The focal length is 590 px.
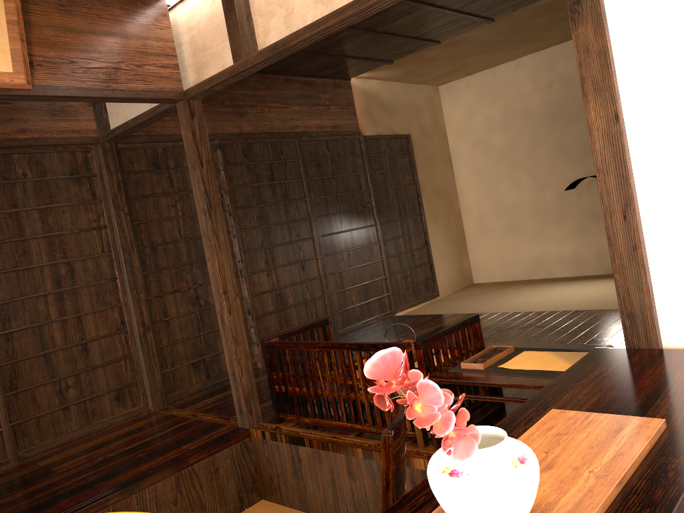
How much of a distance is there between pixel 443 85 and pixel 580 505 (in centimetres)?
717

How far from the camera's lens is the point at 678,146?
1.83m

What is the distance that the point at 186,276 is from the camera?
4760mm

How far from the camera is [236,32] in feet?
10.2

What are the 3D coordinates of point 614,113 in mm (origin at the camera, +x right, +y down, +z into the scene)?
(878, -404, 1906)

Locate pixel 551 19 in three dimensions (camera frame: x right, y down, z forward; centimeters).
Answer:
(199, -209, 563)

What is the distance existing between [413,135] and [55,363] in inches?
188

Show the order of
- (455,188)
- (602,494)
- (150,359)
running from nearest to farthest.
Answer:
(602,494)
(150,359)
(455,188)

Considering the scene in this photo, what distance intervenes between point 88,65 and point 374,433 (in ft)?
7.93

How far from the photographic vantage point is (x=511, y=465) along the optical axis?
95 centimetres

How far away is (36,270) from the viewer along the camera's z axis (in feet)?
13.0

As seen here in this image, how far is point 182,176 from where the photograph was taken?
4.84 meters

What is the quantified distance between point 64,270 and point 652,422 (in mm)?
3799

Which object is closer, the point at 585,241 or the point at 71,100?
the point at 71,100

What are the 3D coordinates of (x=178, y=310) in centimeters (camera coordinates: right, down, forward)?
(-129, 56, 468)

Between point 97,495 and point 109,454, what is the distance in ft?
2.02

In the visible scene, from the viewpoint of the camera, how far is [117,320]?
4312mm

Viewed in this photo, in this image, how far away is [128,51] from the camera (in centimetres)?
328

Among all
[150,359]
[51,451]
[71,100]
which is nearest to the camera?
[71,100]

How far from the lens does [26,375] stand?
3.84 meters

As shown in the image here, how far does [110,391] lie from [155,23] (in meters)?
2.52

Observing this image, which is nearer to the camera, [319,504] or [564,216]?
[319,504]

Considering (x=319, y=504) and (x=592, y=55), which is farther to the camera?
(x=319, y=504)
